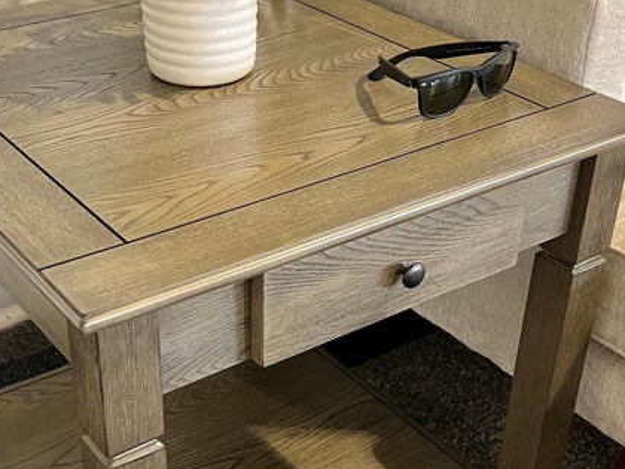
Q1. The sunglasses, length end to end?
A1. Maybe 0.15 metres.

